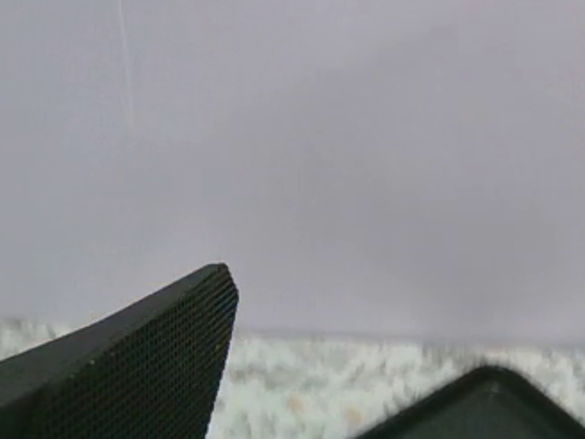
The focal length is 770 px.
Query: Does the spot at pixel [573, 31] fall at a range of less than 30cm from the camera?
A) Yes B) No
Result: B
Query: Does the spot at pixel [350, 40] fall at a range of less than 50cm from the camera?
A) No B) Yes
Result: A
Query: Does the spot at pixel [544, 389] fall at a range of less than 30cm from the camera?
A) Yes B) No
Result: B
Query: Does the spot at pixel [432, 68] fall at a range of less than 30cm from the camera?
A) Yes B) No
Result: B
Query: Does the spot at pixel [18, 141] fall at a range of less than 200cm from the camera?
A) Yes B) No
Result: A
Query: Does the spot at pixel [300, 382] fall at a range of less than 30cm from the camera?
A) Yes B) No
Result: B
